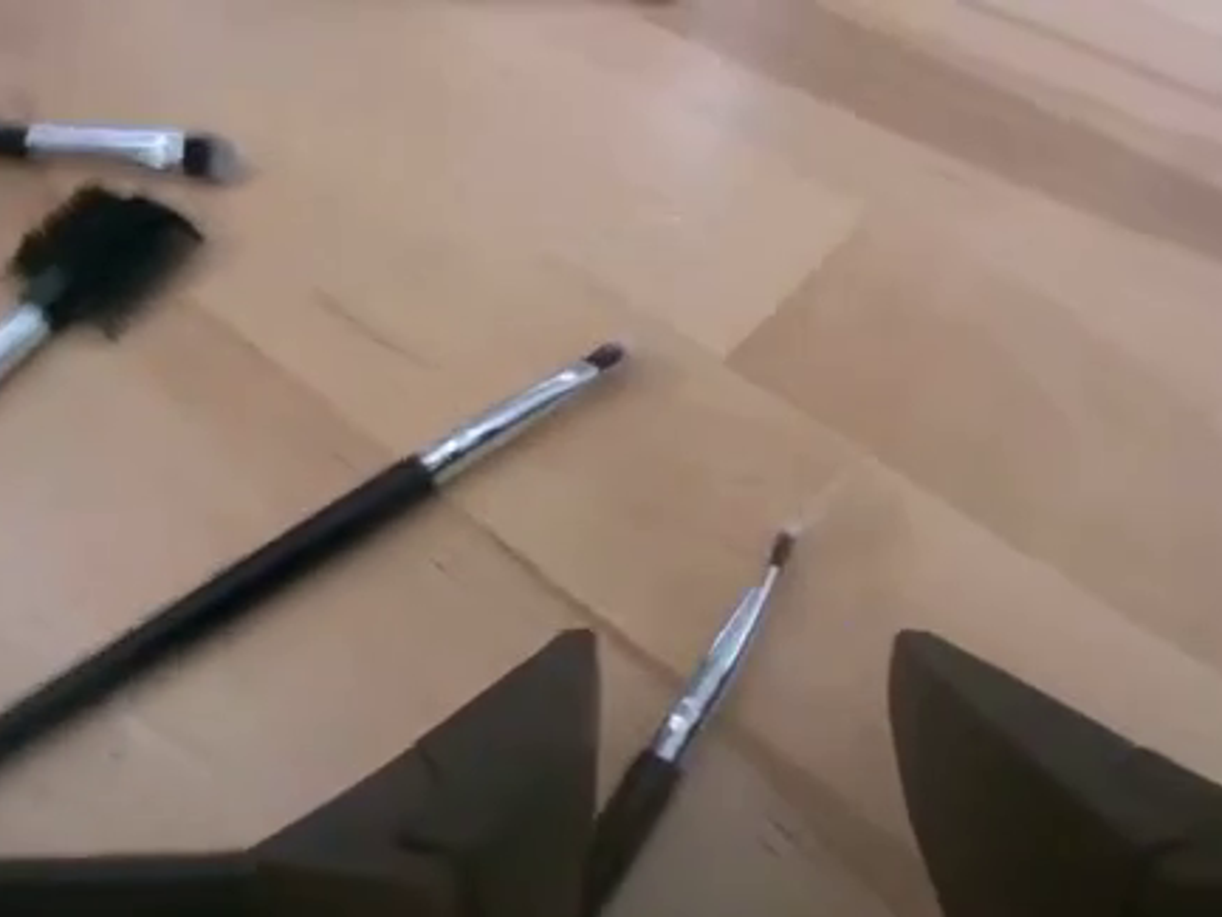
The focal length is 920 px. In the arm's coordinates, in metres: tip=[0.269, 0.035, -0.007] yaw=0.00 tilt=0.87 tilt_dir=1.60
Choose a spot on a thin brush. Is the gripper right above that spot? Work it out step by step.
Thin brush: at (718, 656)
Going straight down, the gripper lands at: (749, 709)
Gap right in the image ≈ -0.004 m
Gap up in the image ≈ 0.008 m
Image right, in the arm's axes = (cos(yaw), sin(yaw)) = (cos(0.00), sin(0.00)) = (1.000, 0.000)
Image up, in the arm's axes = (-sin(yaw), cos(yaw)) = (0.000, 1.000)
Move = gap right × image right + gap up × image up = -0.004 × (1.000, 0.000) + 0.008 × (0.000, 1.000) = (-0.004, 0.008) m
Goal = tip + move = (0.269, 0.035) + (-0.004, 0.008) = (0.265, 0.043) m
Length of the move = √((-0.004)² + 0.008²) = 0.009 m
Lined up (within 0.02 m)? 0.009 < 0.02, so yes
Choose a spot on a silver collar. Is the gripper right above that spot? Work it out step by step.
Silver collar: at (512, 421)
Going straight down, the gripper lands at: (749, 709)
Gap right in the image ≈ -0.036 m
Gap up in the image ≈ 0.046 m
Image right, in the arm's axes = (cos(yaw), sin(yaw)) = (cos(0.00), sin(0.00)) = (1.000, 0.000)
Image up, in the arm's axes = (-sin(yaw), cos(yaw)) = (0.000, 1.000)
Move = gap right × image right + gap up × image up = -0.036 × (1.000, 0.000) + 0.046 × (0.000, 1.000) = (-0.036, 0.046) m
Goal = tip + move = (0.269, 0.035) + (-0.036, 0.046) = (0.233, 0.081) m
Length of the move = √((-0.036)² + 0.046²) = 0.058 m
Lined up (within 0.02 m)? 0.058 ≥ 0.02, so no
